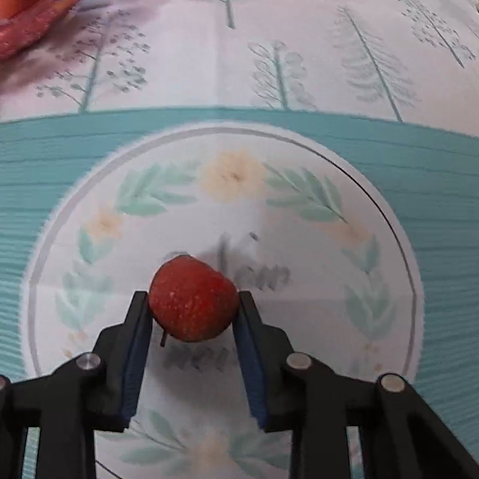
Input: How wide is the small red fruit seen at <195, 301>, so I know how far to open the claw? Roughly is fine.
Output: Approx. 3 cm.
Input: what depth is the small red fruit seen at <195, 301> at
Roughly is fine.
Output: Approx. 10 cm.
